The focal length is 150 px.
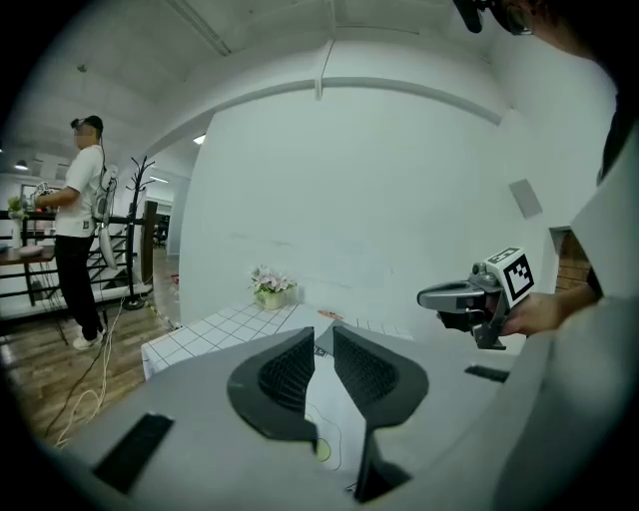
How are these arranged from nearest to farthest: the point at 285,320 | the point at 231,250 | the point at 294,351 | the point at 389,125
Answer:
1. the point at 294,351
2. the point at 285,320
3. the point at 389,125
4. the point at 231,250

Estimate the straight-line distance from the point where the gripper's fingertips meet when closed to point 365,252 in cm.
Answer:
62.7

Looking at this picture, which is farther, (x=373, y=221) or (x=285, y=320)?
(x=373, y=221)

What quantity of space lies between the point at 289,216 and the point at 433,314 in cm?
91.0

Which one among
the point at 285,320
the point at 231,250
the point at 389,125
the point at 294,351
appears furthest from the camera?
the point at 231,250

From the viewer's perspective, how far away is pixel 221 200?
89.2 cm

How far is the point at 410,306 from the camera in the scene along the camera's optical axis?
2.140 ft

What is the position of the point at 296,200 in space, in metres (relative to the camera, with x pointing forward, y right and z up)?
(0.769, -0.131, 0.288)

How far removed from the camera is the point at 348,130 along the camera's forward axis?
0.689m

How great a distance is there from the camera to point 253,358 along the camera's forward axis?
0.062m

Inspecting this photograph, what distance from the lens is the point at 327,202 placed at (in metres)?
0.731

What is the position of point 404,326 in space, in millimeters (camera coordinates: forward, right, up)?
(656, 421, -365)

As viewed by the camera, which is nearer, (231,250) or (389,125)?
(389,125)

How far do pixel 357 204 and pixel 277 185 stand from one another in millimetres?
462

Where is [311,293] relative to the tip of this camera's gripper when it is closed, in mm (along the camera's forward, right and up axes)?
(652, -58, -152)

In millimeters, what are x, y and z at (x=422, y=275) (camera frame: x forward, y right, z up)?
(639, 488, -105)

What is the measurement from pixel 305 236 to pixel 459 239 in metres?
0.787

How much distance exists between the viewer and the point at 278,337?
0.292ft

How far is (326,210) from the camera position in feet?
2.408

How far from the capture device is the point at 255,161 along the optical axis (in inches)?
32.44

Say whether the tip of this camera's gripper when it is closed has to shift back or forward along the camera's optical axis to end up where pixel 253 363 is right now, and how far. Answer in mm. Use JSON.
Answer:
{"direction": "back", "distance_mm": 52}

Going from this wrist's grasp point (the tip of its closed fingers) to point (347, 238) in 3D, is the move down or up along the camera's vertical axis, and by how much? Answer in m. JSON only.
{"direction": "up", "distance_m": 0.132}

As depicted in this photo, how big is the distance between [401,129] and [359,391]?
1.035 meters

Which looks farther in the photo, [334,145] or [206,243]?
[206,243]

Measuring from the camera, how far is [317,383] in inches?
11.95

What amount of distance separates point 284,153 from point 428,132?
2.755 ft

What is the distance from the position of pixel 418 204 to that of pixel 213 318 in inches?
39.51
